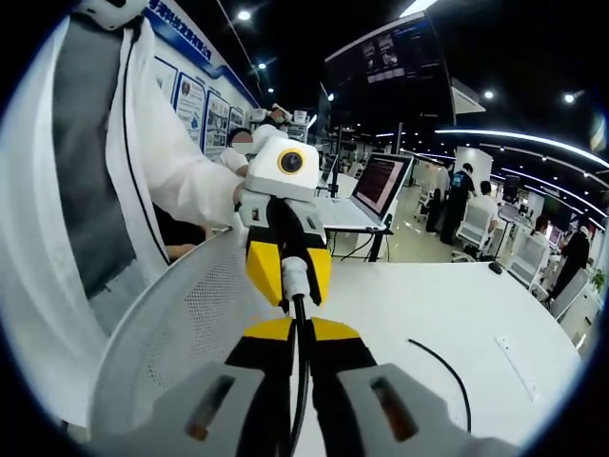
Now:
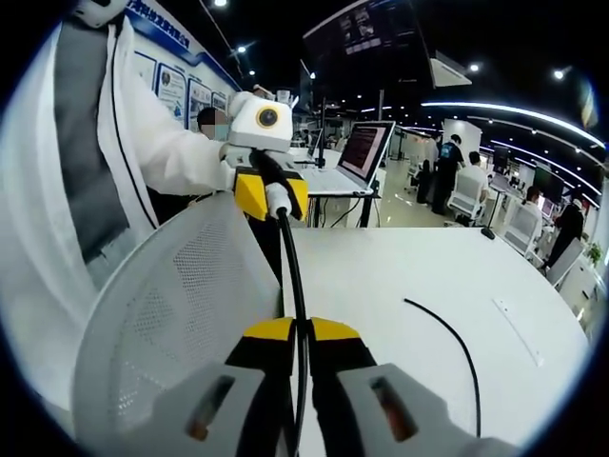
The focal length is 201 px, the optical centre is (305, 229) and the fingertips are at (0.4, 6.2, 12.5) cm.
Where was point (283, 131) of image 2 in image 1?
[307, 179]
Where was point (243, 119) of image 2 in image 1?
[263, 161]
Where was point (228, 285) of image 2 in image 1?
[237, 321]
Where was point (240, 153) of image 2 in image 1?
[256, 203]
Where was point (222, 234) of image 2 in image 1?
[233, 271]
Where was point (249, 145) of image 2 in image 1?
[268, 192]
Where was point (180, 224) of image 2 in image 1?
[192, 261]
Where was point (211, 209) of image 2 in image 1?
[224, 247]
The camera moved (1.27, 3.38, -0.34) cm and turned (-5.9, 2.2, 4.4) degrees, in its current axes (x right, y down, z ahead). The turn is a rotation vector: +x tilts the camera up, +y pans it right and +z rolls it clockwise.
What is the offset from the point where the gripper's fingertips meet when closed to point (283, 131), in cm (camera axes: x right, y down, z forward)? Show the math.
Match in image 1: (307, 179)
Lens distortion: too large to triangulate
Estimated depth ~ 21.8 cm
Right of the camera ~ -2.6 cm
Down from the camera ~ -11.5 cm
From the fingertips = (right, down, depth) - fingertips = (-2.6, -11.5, 21.8) - (0.4, 6.2, 12.5) = (-3.0, -17.7, 9.3) cm
If I closed now, would that point be between the fingertips? no
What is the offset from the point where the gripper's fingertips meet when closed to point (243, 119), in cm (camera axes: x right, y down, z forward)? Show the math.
Match in image 1: (263, 161)
Lens distortion: too large to triangulate
Estimated depth ~ 19.6 cm
Right of the camera ~ -7.0 cm
Down from the camera ~ -12.4 cm
From the fingertips = (right, down, depth) - fingertips = (-7.0, -12.4, 19.6) - (0.4, 6.2, 12.5) = (-7.4, -18.6, 7.1) cm
If I closed now, would that point be between the fingertips? no
